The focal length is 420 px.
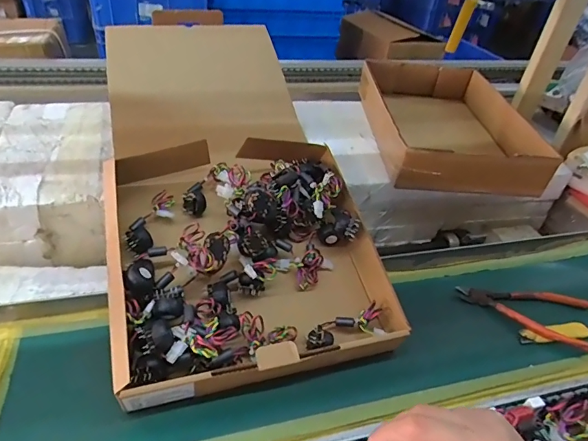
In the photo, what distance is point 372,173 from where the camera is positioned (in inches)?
27.07

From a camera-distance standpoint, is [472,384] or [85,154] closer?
[472,384]

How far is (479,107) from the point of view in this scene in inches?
34.55

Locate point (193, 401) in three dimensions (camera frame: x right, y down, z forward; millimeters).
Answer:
(-96, 172, 399)

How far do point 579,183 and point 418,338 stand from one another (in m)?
0.51

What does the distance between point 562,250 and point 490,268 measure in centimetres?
13.1

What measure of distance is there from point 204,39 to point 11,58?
0.75 meters

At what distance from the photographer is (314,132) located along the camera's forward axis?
76.3 centimetres

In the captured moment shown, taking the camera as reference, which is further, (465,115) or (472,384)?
(465,115)

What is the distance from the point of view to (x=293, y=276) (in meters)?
0.51

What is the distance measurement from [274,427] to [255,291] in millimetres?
140

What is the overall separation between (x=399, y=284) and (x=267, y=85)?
41.0cm

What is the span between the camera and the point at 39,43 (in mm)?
1117

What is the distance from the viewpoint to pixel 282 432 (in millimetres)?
380

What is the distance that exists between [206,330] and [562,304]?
457 millimetres

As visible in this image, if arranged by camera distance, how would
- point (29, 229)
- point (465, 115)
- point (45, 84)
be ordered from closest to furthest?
point (29, 229), point (465, 115), point (45, 84)

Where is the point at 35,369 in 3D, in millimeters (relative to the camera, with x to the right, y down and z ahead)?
(-249, 144, 400)

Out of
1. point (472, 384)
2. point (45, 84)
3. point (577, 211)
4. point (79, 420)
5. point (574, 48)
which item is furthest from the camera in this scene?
point (574, 48)

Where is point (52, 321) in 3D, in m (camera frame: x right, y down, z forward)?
(-0.261, 0.110, 0.450)

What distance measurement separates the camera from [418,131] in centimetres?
88.3

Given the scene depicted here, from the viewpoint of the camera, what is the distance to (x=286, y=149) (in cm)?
58.0

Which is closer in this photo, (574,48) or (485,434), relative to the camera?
(485,434)

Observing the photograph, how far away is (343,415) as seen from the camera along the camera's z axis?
398mm
